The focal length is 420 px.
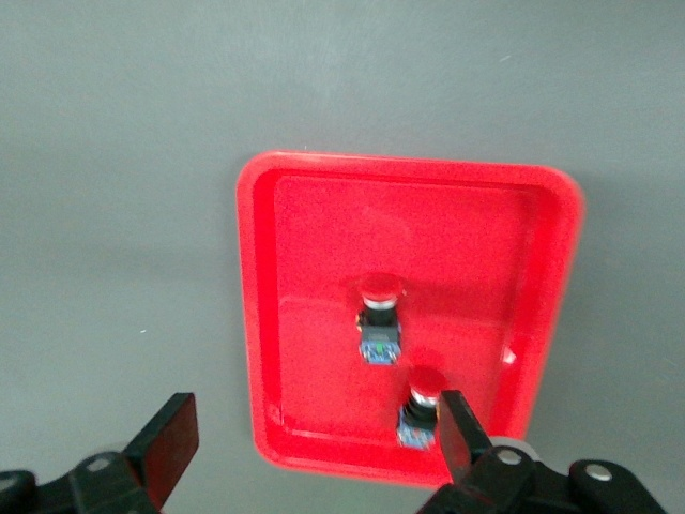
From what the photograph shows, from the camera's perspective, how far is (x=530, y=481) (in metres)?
0.096

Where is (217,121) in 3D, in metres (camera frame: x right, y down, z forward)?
(-0.106, -0.116, 0.342)

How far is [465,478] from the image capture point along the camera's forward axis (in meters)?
0.096

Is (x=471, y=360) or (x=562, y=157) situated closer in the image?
(x=562, y=157)

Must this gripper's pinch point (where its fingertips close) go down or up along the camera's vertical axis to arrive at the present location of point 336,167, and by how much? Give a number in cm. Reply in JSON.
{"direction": "up", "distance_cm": 13.6}

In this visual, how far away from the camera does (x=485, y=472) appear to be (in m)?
0.099

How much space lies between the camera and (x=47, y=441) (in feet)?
1.706

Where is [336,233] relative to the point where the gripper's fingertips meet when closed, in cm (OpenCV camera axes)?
(0.2, -8.6, 20.1)

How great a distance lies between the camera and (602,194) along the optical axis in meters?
0.326

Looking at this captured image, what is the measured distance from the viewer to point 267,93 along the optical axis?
0.329 meters

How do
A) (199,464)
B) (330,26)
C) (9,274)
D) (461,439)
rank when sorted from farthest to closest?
(199,464) > (9,274) > (330,26) > (461,439)

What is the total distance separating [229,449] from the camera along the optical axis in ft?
1.591

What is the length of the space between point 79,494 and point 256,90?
30.2 cm

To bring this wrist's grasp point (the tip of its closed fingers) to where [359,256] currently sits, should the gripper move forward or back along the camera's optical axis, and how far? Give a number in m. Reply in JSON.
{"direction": "forward", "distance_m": 0.207}

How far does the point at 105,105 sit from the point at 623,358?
0.510 m

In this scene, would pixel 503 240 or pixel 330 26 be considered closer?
pixel 330 26

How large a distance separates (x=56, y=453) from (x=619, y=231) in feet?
2.227

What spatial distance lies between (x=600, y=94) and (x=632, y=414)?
0.992 feet

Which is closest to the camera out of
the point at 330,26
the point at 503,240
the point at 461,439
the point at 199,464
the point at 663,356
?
the point at 461,439

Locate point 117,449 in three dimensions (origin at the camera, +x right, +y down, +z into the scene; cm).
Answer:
(-28.4, 23.3, 51.0)

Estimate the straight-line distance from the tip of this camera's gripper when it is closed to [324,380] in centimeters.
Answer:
27.2

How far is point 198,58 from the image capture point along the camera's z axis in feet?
1.066

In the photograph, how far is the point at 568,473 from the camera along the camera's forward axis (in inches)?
3.93

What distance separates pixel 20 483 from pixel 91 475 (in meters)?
0.014

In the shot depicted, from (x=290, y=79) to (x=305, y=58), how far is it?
0.020m

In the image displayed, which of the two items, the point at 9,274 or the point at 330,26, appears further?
the point at 9,274

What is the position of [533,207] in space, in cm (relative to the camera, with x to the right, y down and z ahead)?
(15.2, -4.4, 33.3)
